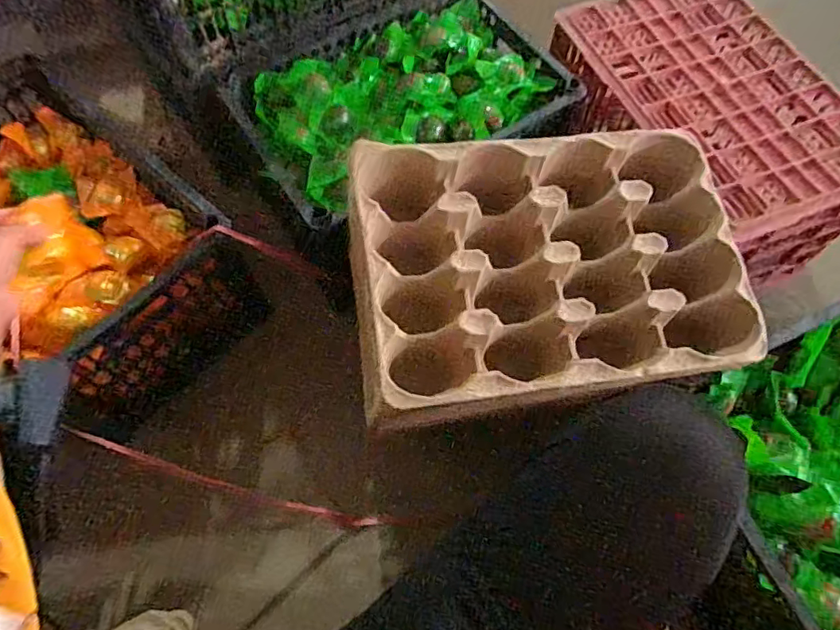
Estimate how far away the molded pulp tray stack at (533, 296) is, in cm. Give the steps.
Endpoints: (353, 278), (749, 278)
Real size ≈ 41.3 cm
Size in the image = 749 - 353 = 396 px
Focal length ≈ 550 px
Distance = focal length × real size / size in the image = 550 × 41.3 / 396 = 57.4 cm
